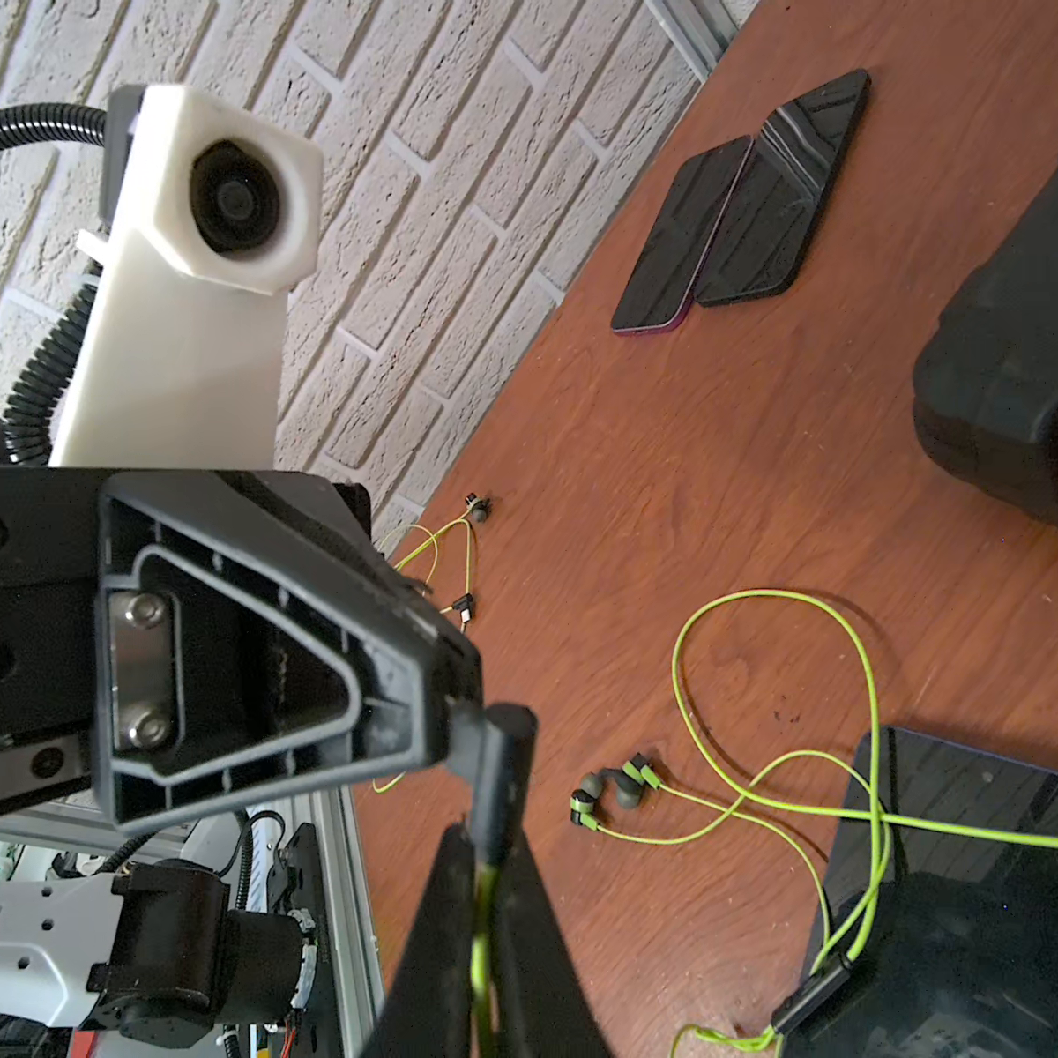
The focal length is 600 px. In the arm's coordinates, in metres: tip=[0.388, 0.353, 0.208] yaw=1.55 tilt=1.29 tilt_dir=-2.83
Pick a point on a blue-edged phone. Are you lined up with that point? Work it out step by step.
Blue-edged phone: pixel (969, 982)
Where the gripper would land if lowered straight down: (916, 946)
Error right in the picture ≈ 0.011 m
Error up in the picture ≈ -0.010 m
Picture right, in the arm's axes = (cos(yaw), sin(yaw)) = (cos(1.55), sin(1.55)) = (0.021, 1.000)
Picture up, in the arm's axes = (-sin(yaw), cos(yaw)) = (-1.000, 0.021)
Move = error right * picture right + error up * picture up = 0.011 * (0.021, 1.000) + (-0.010) * (-1.000, 0.021) = (0.010, 0.011) m
Target = tip + move = (0.388, 0.353) + (0.010, 0.011) = (0.398, 0.364) m
Length of the move = sqrt(0.010^2 + 0.011^2) = 0.015 m
Lined up (within 0.02 m)? 0.015 < 0.02, so yes
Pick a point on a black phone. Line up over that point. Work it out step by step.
Black phone: pixel (675, 248)
Where the gripper would land if lowered straight down: (916, 946)
Error right in the picture ≈ 0.002 m
Error up in the picture ≈ 0.396 m
Picture right, in the arm's axes = (cos(yaw), sin(yaw)) = (cos(1.55), sin(1.55)) = (0.021, 1.000)
Picture up, in the arm's axes = (-sin(yaw), cos(yaw)) = (-1.000, 0.021)
Move = error right * picture right + error up * picture up = 0.002 * (0.021, 1.000) + 0.396 * (-1.000, 0.021) = (-0.396, 0.010) m
Target = tip + move = (0.388, 0.353) + (-0.396, 0.010) = (-0.008, 0.363) m
Length of the move = sqrt((-0.396)^2 + 0.010^2) = 0.396 m
Lined up to begin with (within 0.02 m)? 0.396 >= 0.02, so no
